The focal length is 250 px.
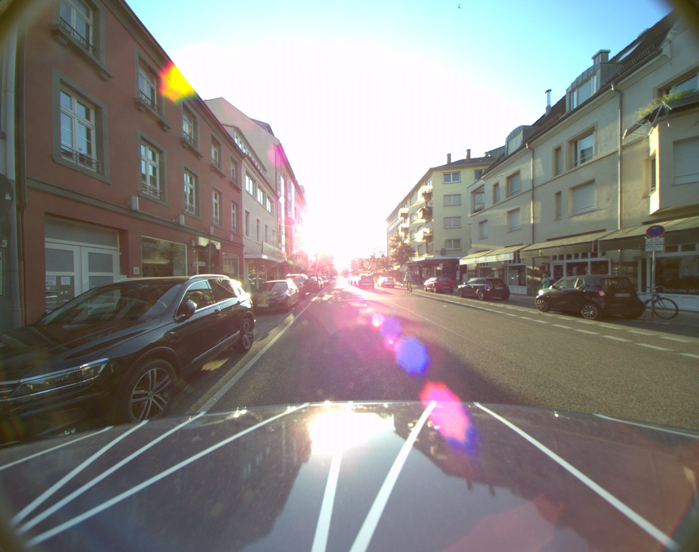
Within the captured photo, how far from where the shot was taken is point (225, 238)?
47.0ft

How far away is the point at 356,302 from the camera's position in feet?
48.9

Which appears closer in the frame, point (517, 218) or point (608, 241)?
point (608, 241)

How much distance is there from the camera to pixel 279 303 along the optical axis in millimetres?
10675

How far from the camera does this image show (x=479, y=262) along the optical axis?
21.1 metres

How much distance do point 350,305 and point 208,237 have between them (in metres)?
7.98

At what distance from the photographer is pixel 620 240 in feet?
34.8

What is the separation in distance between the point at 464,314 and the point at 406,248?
25.2m

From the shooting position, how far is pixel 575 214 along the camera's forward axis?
14.1 meters

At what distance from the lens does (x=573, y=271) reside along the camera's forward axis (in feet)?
46.8

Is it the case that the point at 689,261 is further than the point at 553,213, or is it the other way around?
the point at 553,213

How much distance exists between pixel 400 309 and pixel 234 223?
12.1 m

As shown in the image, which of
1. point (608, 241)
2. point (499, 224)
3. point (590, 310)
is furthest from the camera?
point (499, 224)

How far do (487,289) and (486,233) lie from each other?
1022 centimetres

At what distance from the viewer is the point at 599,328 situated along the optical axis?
783 centimetres

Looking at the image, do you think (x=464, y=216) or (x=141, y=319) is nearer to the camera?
(x=141, y=319)

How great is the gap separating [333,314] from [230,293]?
578 centimetres

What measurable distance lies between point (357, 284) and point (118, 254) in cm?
2526

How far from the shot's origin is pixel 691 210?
9.31 m

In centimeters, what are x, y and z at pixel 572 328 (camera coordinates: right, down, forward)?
(693, 155, 769)

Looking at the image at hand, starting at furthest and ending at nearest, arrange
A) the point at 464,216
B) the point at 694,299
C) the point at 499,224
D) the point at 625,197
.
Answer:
the point at 464,216 > the point at 499,224 > the point at 625,197 > the point at 694,299

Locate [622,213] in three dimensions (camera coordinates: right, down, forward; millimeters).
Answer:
(12700, -3057, 11495)

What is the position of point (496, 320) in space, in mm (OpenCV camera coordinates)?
(5208, 1502, 8776)
